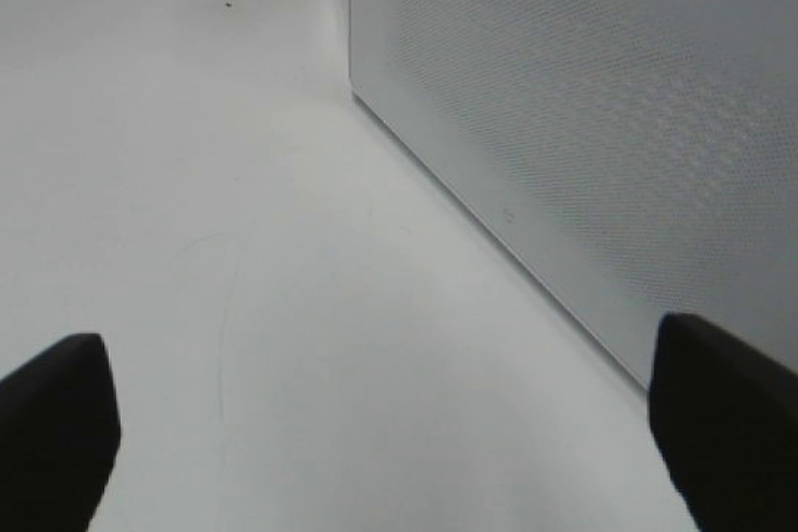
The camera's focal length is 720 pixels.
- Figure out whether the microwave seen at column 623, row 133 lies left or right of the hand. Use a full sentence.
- With the gripper as reference, the microwave seen at column 623, row 133 sits to the right.
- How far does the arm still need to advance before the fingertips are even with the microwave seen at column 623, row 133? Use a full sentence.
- For the fingertips to be even with the microwave seen at column 623, row 133, the arm must advance 0.218 m.
